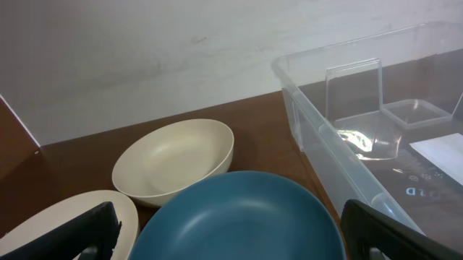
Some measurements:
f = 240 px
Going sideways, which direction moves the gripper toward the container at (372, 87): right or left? right
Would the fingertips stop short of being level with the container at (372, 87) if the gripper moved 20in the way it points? No
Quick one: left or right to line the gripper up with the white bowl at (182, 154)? left
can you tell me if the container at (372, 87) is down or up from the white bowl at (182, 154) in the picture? up
